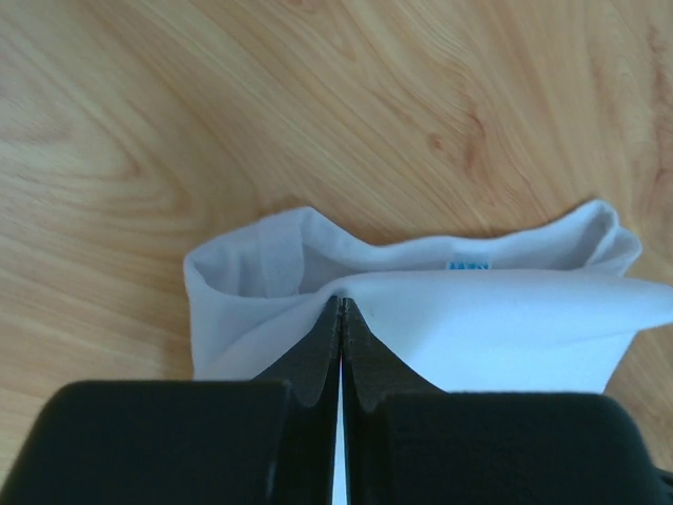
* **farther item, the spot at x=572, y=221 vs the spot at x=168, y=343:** spot at x=572, y=221
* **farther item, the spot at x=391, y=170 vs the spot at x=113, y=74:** spot at x=391, y=170
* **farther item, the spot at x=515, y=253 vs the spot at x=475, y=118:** spot at x=515, y=253
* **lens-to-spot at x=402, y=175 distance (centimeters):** 16.1
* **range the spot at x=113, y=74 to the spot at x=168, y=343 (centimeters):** 8.5
